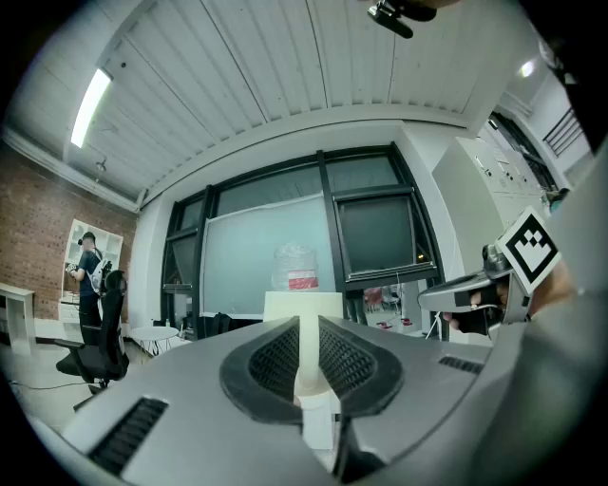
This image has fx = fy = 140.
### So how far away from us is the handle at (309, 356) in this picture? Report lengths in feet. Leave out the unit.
0.3

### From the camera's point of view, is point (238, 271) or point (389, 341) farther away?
point (238, 271)

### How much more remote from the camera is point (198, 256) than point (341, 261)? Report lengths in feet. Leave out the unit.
1.4

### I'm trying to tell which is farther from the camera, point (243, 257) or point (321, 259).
point (243, 257)

